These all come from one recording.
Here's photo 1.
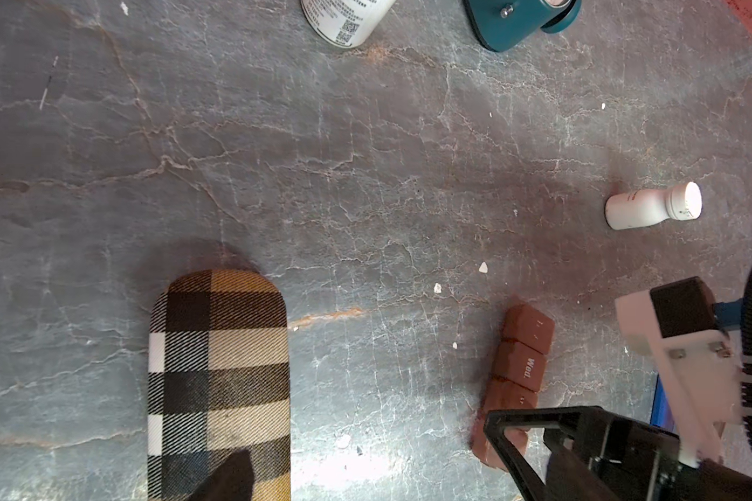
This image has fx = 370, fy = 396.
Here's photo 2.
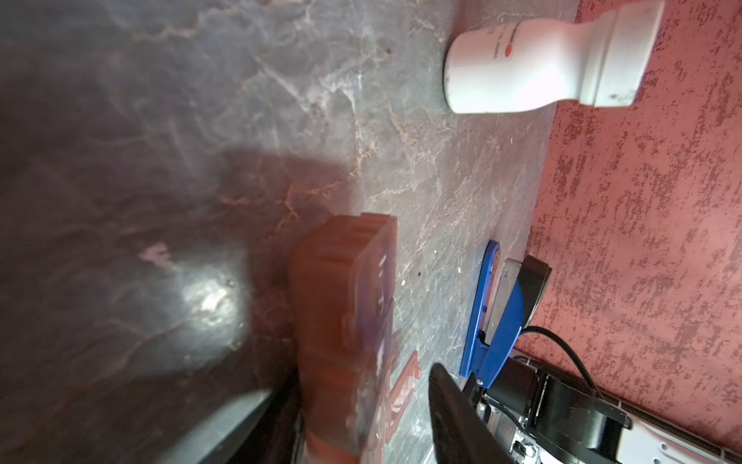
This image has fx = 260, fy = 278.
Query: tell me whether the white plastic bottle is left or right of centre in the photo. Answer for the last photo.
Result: right
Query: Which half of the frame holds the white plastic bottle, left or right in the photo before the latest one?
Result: right
